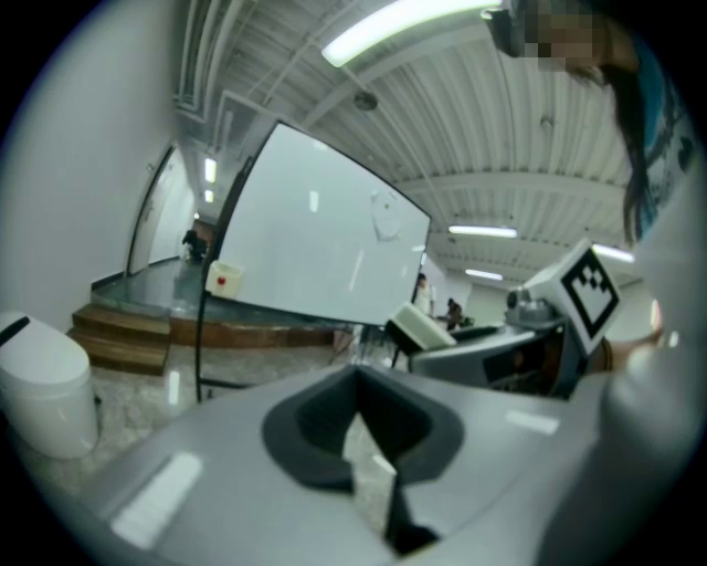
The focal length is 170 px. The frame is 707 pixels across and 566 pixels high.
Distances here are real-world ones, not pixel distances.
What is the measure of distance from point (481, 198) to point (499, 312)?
12.492 ft

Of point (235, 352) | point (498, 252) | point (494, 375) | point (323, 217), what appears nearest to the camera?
point (494, 375)

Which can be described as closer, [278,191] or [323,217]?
[278,191]

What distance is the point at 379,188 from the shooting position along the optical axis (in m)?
0.939

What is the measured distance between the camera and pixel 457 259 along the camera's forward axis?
15.121 feet

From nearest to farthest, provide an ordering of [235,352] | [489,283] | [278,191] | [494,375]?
[494,375]
[278,191]
[235,352]
[489,283]

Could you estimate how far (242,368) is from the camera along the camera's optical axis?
4.346 feet

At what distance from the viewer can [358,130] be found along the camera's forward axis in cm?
174.7

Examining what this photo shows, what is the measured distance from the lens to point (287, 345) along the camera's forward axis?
6.698 feet

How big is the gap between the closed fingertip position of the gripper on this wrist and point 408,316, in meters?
0.056

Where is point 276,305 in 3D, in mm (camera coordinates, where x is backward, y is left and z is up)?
(-742, 372, -110)

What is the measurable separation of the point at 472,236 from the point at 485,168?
2.040 metres

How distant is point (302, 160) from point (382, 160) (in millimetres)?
2106

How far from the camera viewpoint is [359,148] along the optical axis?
2078 mm

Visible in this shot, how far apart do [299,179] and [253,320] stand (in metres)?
1.816

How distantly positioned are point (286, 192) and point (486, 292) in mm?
5900

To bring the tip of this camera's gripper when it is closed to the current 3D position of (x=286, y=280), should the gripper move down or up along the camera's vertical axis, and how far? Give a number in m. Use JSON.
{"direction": "up", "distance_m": 0.064}

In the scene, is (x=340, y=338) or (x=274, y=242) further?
(x=340, y=338)

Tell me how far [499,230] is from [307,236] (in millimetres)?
3106

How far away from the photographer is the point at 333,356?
2.113 metres

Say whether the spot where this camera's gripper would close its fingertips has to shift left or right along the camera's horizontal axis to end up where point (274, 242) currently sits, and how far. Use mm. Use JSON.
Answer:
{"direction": "left", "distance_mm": 374}

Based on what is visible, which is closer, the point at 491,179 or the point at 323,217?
the point at 323,217

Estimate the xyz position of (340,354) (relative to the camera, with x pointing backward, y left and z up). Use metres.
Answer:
(-2.300, 0.210, -1.046)

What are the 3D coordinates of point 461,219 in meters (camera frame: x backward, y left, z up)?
(-2.891, -2.120, 1.264)

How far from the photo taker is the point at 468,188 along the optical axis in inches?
74.54

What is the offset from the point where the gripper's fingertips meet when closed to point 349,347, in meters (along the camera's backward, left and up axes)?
(-2.568, 0.103, -1.042)

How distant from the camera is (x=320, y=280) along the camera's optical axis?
836 millimetres
